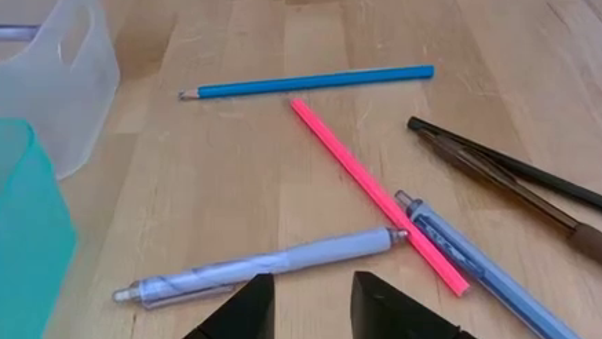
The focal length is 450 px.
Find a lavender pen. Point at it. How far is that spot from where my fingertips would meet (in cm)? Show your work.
Where the fingertips would meet: pixel (314, 296), depth ≈ 11.0 cm
Lavender pen: pixel (208, 280), depth ≈ 20.5 cm
Forward = object depth - fingertip depth = 20.5 - 11.0 = 9.5 cm
Right of the fingertips ≈ -4.0 cm
Down from the fingertips ≈ 0.9 cm
Straight-line distance = √(forward² + right² + down²) = √(9.5² + (-4.0)² + 0.9²) = 10.3 cm
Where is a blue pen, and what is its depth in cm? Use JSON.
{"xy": [561, 338], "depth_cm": 17.5}
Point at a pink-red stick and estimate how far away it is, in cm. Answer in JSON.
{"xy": [383, 200], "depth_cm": 23.1}
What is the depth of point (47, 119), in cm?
23.6
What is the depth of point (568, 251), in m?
0.208
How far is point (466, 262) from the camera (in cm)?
20.1
